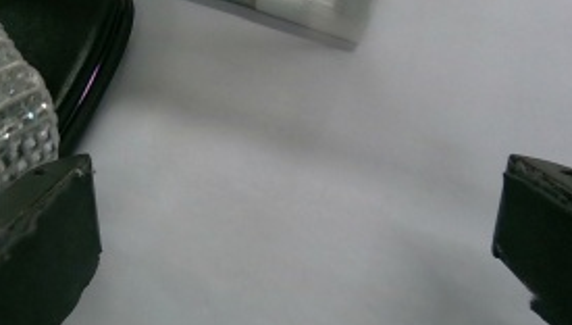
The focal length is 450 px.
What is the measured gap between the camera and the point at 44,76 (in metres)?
0.11

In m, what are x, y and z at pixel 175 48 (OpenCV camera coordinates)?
(-0.036, -0.037, 0.142)

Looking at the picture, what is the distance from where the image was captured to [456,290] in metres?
0.12

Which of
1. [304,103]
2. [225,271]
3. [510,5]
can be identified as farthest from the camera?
[510,5]

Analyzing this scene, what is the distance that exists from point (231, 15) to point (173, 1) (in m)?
0.02

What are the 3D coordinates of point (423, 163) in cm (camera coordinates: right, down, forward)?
(3.9, 0.0, 13.2)

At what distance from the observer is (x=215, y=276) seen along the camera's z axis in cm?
11.3

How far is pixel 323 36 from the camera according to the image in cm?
14.9

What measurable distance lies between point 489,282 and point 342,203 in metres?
0.04

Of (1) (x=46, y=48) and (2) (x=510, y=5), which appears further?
(2) (x=510, y=5)

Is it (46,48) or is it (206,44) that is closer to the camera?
(46,48)

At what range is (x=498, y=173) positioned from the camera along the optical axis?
5.23 inches

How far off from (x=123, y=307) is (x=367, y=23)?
112 mm

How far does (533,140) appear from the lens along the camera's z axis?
0.14 m

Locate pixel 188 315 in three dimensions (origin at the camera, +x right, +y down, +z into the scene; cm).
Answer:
(-2.4, 3.7, 10.9)

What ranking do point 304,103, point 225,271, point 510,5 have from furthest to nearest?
point 510,5, point 304,103, point 225,271

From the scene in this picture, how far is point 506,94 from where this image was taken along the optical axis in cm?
14.5

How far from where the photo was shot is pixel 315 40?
148 mm

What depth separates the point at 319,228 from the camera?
0.12 metres

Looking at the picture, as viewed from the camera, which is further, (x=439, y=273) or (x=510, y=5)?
(x=510, y=5)

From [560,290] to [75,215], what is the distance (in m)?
0.08

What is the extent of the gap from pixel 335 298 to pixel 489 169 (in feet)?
0.19

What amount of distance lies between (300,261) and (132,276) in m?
0.04
